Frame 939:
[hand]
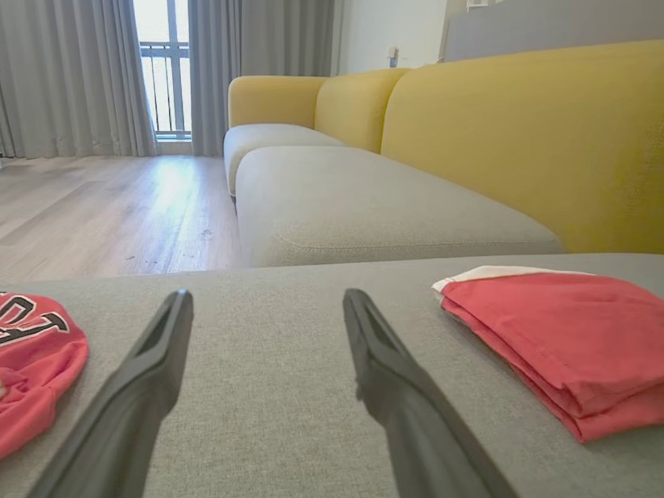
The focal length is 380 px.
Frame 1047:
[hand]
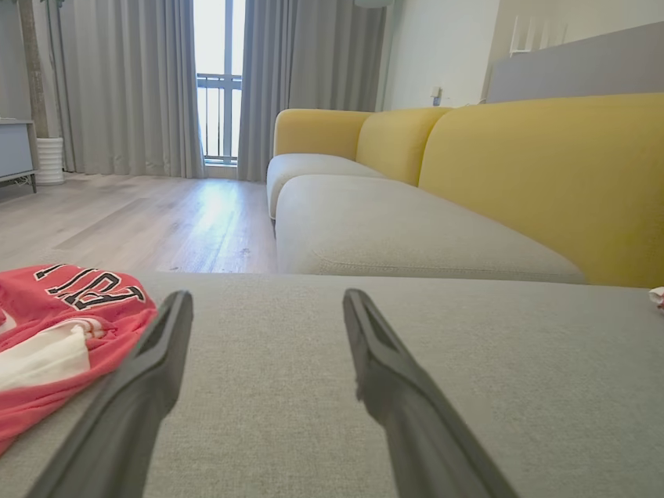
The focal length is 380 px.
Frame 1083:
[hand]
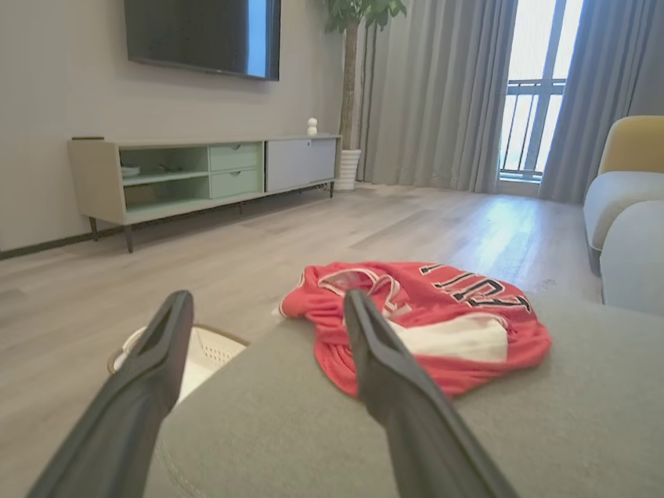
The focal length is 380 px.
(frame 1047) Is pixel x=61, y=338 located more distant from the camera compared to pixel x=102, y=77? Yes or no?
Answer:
no
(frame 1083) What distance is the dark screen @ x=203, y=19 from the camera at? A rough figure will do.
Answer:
I'd say 214 cm.
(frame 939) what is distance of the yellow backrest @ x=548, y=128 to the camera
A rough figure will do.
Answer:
It's about 89 cm away.
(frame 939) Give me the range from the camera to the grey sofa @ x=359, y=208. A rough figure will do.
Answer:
About 75 cm.
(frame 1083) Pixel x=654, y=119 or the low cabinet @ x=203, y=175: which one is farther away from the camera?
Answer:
Probably pixel x=654, y=119.
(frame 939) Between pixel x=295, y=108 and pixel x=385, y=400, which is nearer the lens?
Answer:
Pixel x=385, y=400, it seems.
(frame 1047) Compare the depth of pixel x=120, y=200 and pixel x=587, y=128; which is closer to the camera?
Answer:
Pixel x=587, y=128 is closest.
